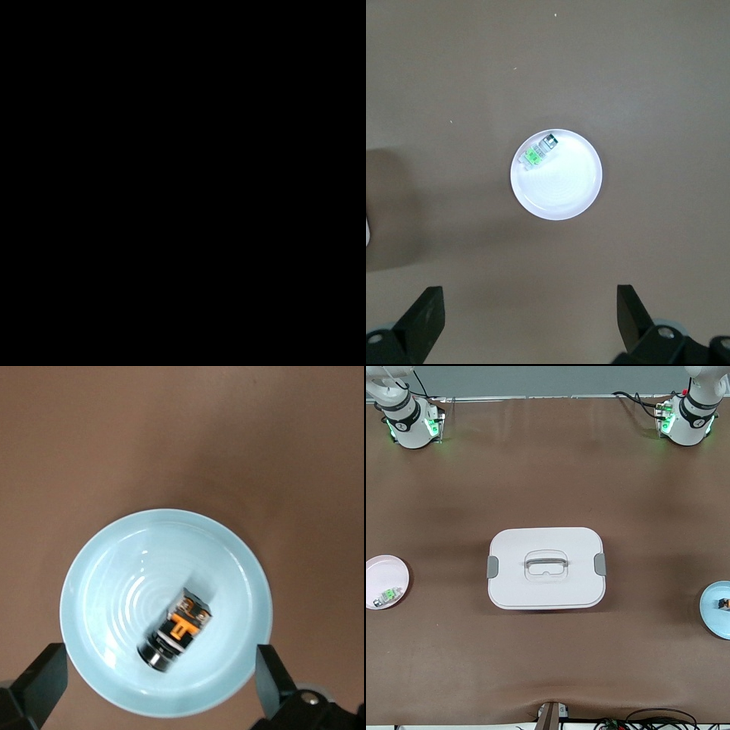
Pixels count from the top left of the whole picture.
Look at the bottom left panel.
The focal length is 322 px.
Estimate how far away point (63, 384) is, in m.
0.287
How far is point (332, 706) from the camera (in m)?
0.101
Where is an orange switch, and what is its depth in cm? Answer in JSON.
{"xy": [175, 633], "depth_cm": 26.3}
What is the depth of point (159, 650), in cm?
27.0
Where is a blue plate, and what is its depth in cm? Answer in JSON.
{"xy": [93, 588], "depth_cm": 28.9}
